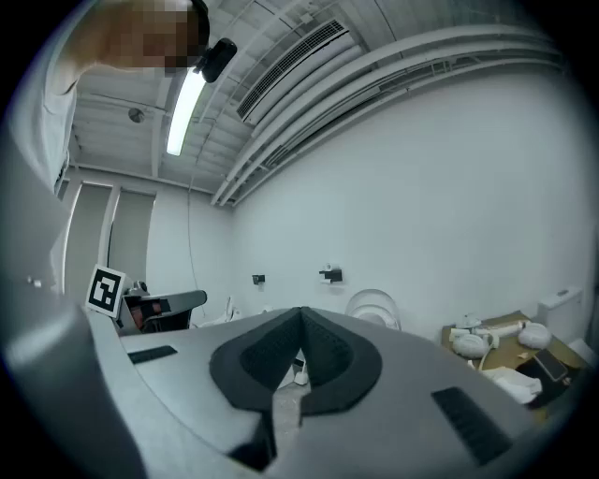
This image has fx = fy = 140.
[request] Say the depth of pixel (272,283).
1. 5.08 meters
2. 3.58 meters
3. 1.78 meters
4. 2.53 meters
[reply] 3.
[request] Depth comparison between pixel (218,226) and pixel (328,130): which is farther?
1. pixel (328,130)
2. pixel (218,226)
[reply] 2.
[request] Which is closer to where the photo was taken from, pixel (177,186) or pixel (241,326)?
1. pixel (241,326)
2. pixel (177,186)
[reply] 1.
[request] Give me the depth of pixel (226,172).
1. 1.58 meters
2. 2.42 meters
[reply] 2.
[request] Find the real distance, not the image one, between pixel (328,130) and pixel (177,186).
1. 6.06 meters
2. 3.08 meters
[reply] 2.
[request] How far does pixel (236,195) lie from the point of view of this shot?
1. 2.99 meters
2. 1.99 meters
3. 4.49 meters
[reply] 1.
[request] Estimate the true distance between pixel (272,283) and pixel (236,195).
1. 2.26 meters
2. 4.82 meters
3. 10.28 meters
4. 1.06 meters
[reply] 1.
